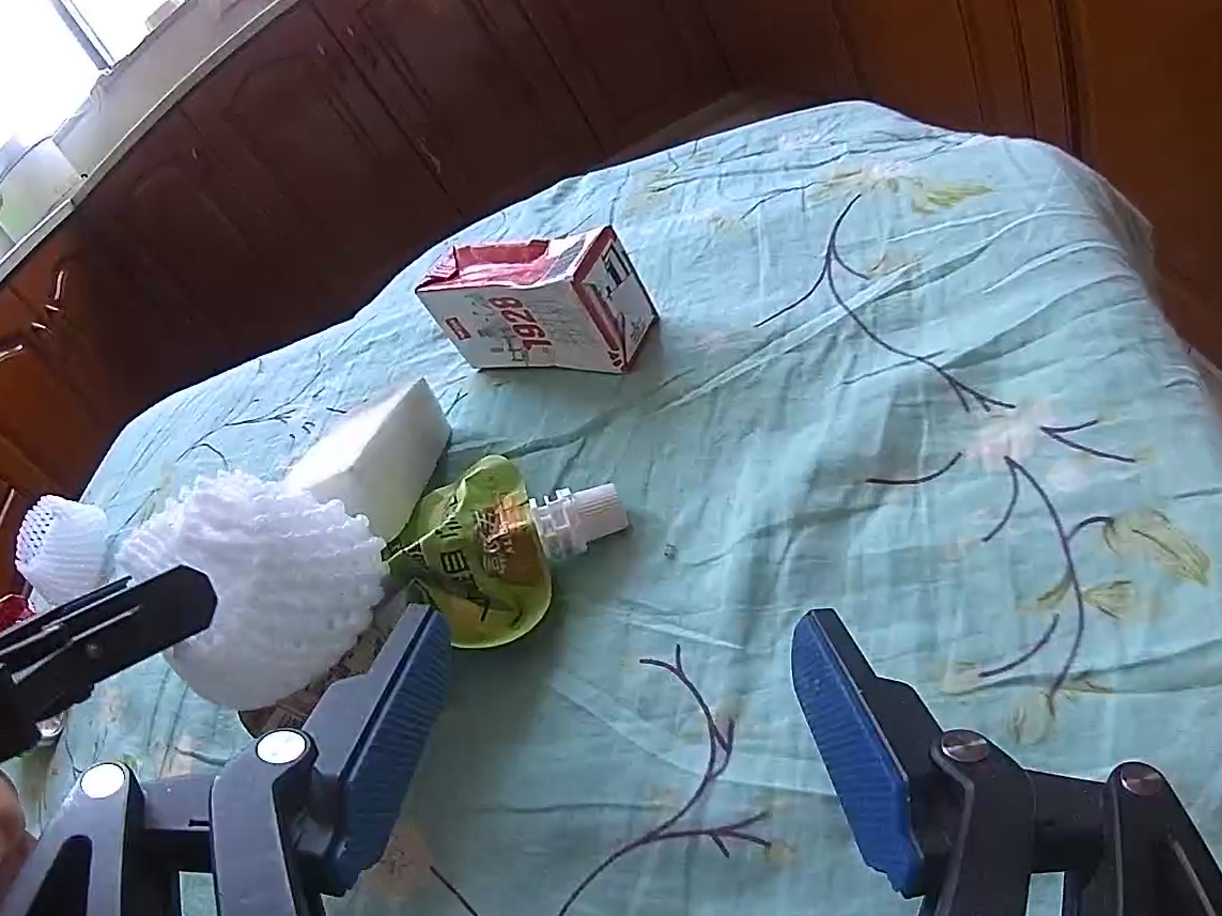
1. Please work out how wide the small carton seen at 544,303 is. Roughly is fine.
That'd be about 0.05m.
